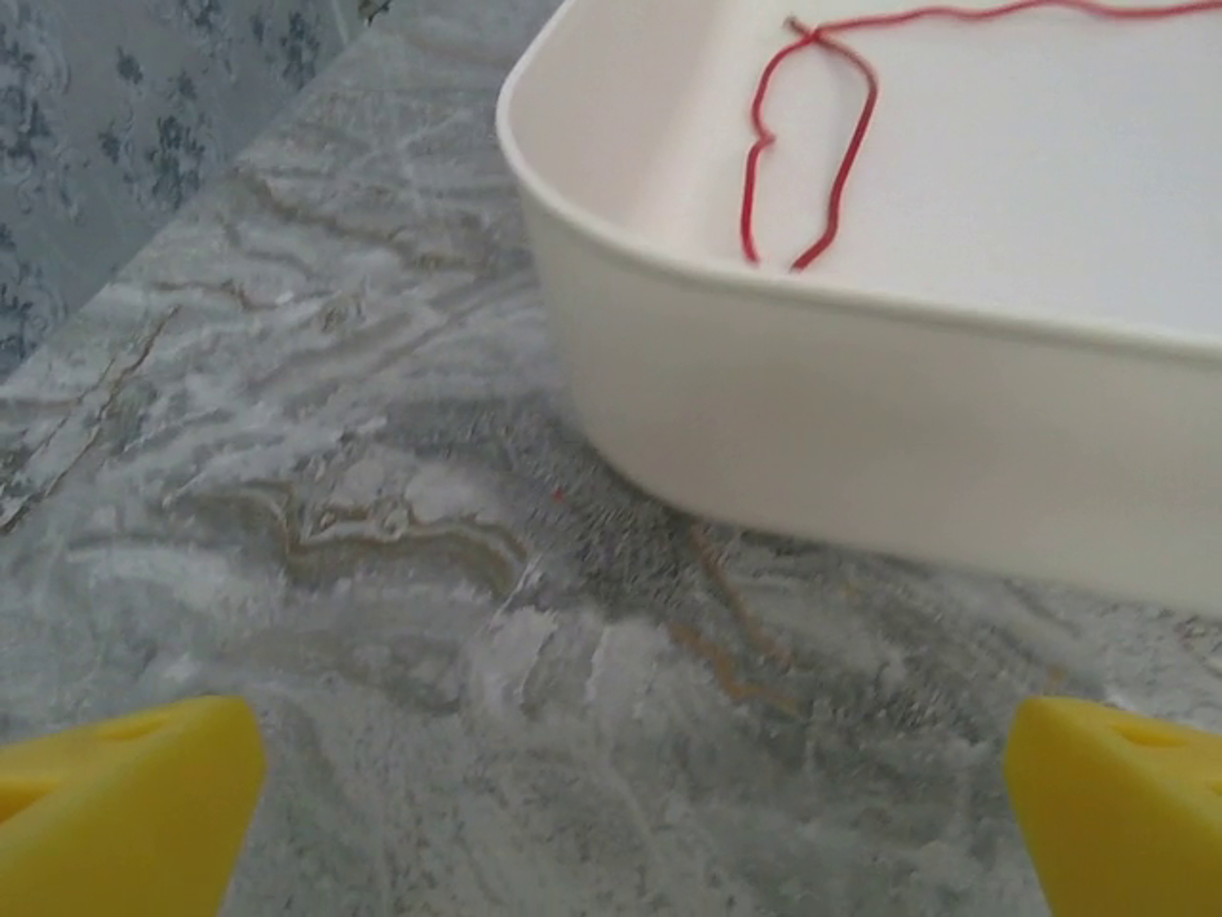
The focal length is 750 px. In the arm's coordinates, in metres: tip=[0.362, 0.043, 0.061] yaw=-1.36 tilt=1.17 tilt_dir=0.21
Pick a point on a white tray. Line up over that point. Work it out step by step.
White tray: pixel (982, 390)
Going straight down, the gripper lands at: (636, 839)
Offset right in the image ≈ 0.050 m
Offset up in the image ≈ 0.041 m
Image right, in the arm's axes = (cos(yaw), sin(yaw)) = (cos(-1.36), sin(-1.36)) = (0.209, -0.978)
Image up, in the arm's axes = (-sin(yaw), cos(yaw)) = (0.978, 0.209)
Move = offset right × image right + offset up × image up = 0.050 × (0.209, -0.978) + 0.041 × (0.978, 0.209) = (0.051, -0.040) m
Target = tip + move = (0.362, 0.043) + (0.051, -0.040) = (0.413, 0.003) m
Distance to move = √(0.051² + (-0.040)²) = 0.065 m
Lined up to begin with (within 0.02 m)? 0.065 ≥ 0.02, so no
